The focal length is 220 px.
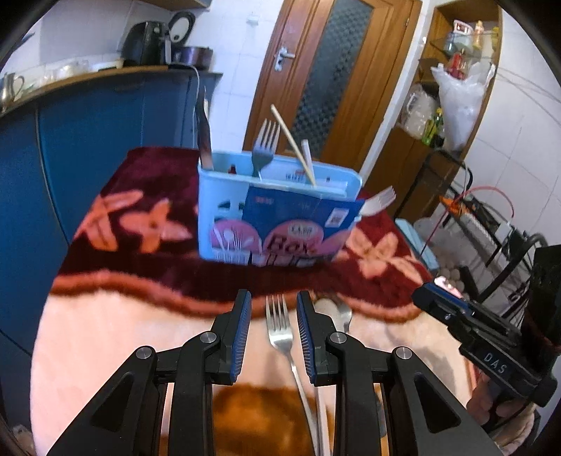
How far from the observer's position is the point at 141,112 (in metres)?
0.61

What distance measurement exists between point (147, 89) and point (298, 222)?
0.84m

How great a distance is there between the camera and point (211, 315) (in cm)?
18.9

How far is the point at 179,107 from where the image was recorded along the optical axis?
876mm

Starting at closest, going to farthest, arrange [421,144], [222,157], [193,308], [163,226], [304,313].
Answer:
[304,313] < [193,308] < [222,157] < [163,226] < [421,144]

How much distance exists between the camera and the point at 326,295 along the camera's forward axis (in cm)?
24.1

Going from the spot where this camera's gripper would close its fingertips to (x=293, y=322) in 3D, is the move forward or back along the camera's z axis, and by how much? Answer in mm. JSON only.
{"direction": "forward", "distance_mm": 76}

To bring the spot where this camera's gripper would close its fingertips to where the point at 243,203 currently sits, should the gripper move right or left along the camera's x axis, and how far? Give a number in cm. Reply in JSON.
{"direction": "left", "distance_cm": 2.9}

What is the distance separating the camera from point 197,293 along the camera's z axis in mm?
203

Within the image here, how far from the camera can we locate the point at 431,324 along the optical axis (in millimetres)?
243

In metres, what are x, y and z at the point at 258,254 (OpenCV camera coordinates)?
(-0.019, 0.015, 0.240)

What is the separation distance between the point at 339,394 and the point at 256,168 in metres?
0.23

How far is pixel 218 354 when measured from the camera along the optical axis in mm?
73

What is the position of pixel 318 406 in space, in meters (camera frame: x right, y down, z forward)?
(0.037, 0.143, 0.143)

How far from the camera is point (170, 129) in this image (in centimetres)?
89.4

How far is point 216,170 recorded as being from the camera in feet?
0.75

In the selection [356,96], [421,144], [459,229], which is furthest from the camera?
[356,96]

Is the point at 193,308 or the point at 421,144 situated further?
the point at 421,144

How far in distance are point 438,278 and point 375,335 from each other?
0.39 meters

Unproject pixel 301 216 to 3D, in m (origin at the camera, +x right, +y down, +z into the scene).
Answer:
(0.024, -0.023, 0.204)

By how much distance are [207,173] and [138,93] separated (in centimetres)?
74.2

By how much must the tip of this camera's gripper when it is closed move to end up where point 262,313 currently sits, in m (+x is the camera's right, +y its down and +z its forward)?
(-0.013, 0.038, 0.075)

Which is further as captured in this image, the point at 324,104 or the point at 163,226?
the point at 324,104

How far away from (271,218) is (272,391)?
156 millimetres

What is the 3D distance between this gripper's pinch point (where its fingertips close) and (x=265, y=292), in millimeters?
98

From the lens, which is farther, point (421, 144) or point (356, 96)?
point (356, 96)

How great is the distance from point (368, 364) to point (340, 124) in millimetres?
1515
